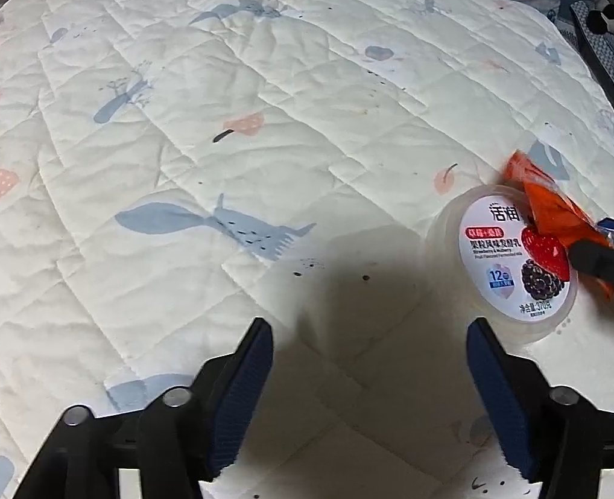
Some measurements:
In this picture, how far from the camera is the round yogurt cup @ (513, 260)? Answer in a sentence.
The round yogurt cup @ (513, 260) sits 16.6 cm from the camera.
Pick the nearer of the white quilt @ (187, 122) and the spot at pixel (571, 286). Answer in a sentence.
Looking at the white quilt @ (187, 122) and the spot at pixel (571, 286), the camera sits closer to the spot at pixel (571, 286).
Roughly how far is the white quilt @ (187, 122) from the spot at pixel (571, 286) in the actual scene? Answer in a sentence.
From the white quilt @ (187, 122) to the spot at pixel (571, 286) it is 24.0 cm.
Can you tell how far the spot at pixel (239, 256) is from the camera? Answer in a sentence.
In camera coordinates, the spot at pixel (239, 256) has a depth of 17.5 cm.
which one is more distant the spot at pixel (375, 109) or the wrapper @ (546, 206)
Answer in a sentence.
Between the spot at pixel (375, 109) and the wrapper @ (546, 206), the one lying at greater depth is the spot at pixel (375, 109).
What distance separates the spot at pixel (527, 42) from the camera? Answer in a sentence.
Along the camera's viewing axis, the spot at pixel (527, 42) is 30.8 cm out.
